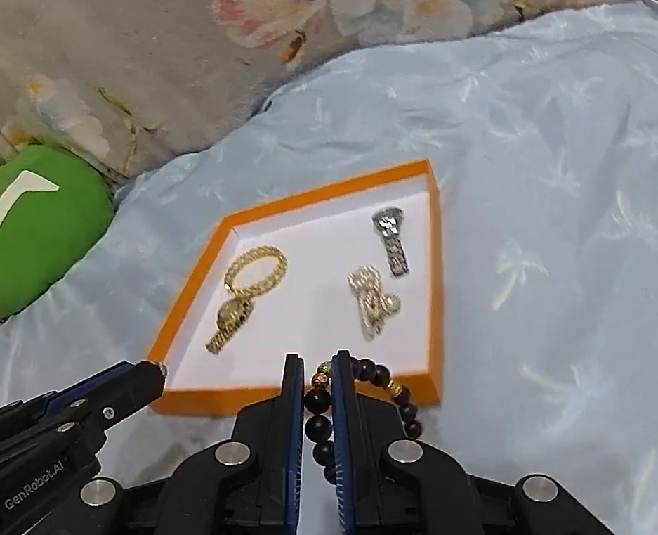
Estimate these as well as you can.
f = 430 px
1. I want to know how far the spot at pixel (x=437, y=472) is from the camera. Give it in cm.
Approximately 6.8 cm.
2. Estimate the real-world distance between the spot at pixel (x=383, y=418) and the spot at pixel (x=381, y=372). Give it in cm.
Around 6.5 cm, point to point.
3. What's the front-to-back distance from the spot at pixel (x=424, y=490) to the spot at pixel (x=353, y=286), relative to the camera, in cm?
The gap is 24.3 cm.
